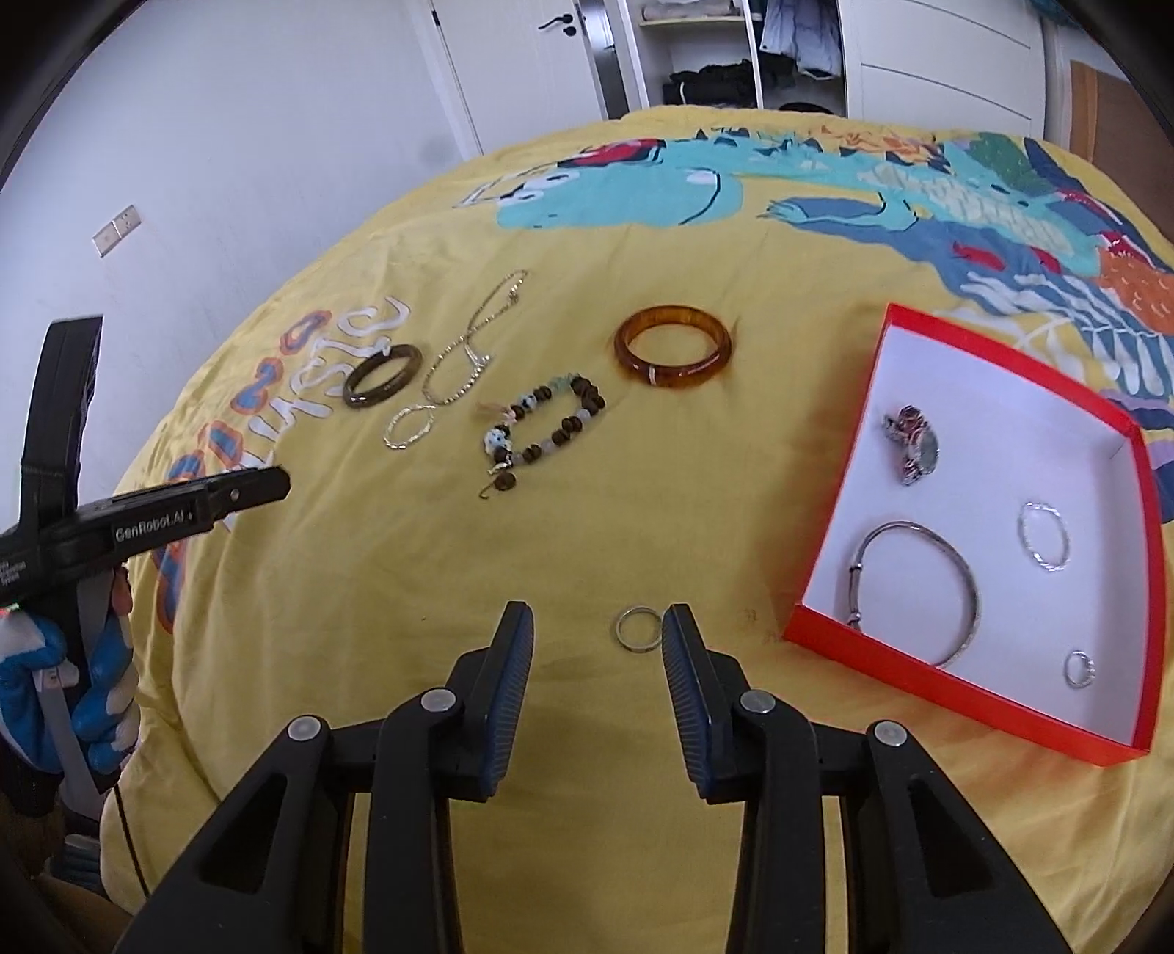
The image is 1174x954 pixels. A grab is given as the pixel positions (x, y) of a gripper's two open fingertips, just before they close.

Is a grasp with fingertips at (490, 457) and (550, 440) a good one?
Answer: No

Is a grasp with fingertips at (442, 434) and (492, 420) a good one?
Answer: No

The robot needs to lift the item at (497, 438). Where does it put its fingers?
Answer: [[464, 459], [533, 433]]

